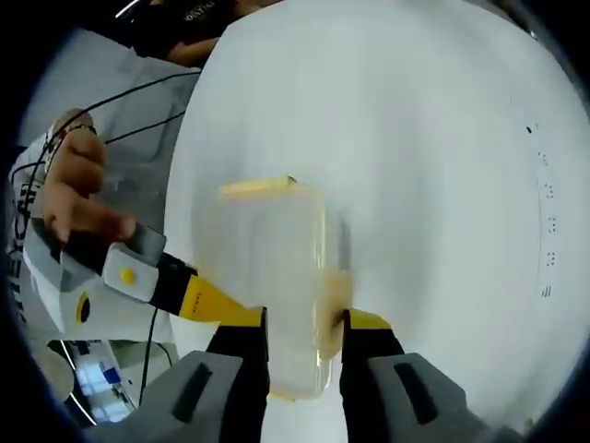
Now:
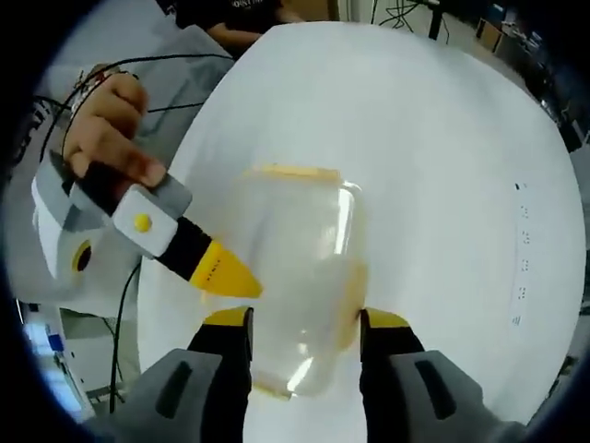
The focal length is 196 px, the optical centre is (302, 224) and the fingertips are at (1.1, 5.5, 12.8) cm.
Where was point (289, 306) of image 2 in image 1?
[281, 317]
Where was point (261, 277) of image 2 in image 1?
[248, 297]
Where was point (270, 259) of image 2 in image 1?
[257, 276]
